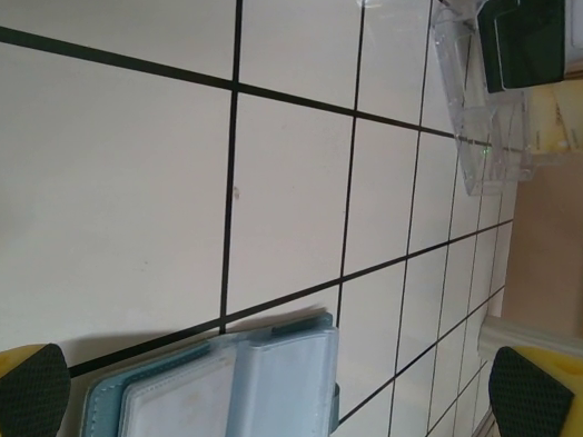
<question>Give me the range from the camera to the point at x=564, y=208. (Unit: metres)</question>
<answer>The point at x=564, y=208 sits about 0.676 m away.</answer>
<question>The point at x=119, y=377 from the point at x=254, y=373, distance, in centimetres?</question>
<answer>About 7.0 cm, straight-line.</answer>
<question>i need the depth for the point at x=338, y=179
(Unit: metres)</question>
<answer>0.253 m or so.</answer>
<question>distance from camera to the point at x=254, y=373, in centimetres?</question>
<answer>About 19.4 cm from the camera.</answer>
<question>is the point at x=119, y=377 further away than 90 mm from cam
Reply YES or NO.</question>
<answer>YES</answer>
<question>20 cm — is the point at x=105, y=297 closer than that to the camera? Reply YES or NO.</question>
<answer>YES</answer>
